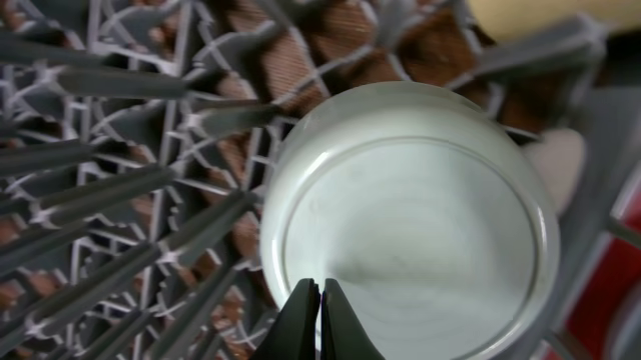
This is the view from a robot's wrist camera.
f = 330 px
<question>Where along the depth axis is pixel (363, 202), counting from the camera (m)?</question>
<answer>0.100 m</answer>
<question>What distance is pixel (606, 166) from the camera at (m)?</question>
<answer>0.129 m</answer>
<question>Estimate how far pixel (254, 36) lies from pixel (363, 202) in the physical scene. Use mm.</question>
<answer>117 mm</answer>
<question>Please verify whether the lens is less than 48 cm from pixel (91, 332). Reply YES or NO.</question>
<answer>YES</answer>
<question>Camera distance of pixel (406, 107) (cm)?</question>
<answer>9.7 cm</answer>
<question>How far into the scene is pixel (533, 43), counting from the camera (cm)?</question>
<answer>10.5 cm</answer>
